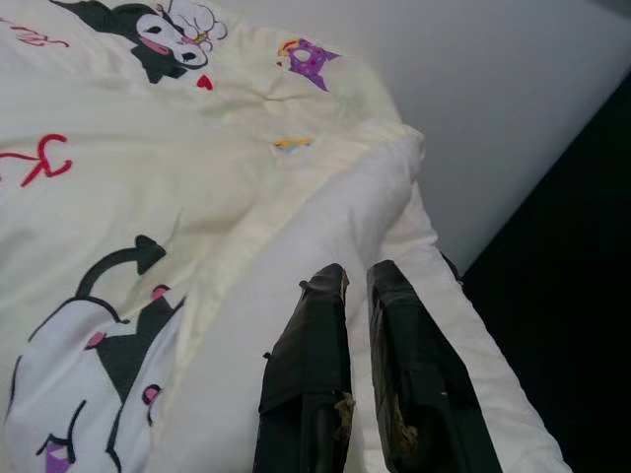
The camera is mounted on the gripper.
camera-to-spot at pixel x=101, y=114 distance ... 286 mm
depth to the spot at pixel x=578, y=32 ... 805 mm
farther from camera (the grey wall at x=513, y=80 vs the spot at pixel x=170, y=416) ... the grey wall at x=513, y=80
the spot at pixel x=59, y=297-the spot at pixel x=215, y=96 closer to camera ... the spot at pixel x=59, y=297
